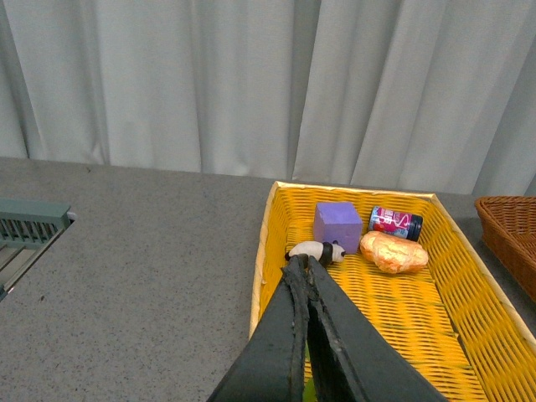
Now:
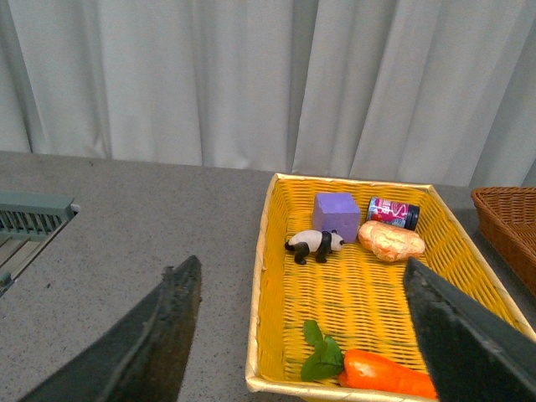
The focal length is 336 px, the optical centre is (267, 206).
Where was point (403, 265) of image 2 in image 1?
[406, 277]
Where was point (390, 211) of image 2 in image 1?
[393, 221]
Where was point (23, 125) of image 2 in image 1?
[20, 130]
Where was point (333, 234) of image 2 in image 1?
[335, 245]
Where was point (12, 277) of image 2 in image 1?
[6, 288]
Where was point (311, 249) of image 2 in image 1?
[312, 261]
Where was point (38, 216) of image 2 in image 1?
[33, 224]
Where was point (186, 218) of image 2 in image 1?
[184, 227]
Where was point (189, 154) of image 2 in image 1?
[188, 160]
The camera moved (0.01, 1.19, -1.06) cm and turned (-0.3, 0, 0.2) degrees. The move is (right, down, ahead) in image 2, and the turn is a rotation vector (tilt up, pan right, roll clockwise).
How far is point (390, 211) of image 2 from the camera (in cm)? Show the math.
Match in image 1: (393, 221)
Lens distortion: small
Corrected for the turn = (393, 221) rotated by (0.3, 0, -0.2) degrees = (393, 219)
Shift in y = 219 - 211 = 8 px, too small to triangulate
Depth by eye ~ 53.7 cm
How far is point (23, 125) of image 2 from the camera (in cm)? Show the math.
Match in image 1: (20, 130)
Lens distortion: small
Corrected for the turn = (20, 130) rotated by (0.3, 0, -0.2) degrees = (19, 129)
Shift in x = 19 - 23 = -4 px, too small to triangulate
Depth by eye ~ 72.4 cm
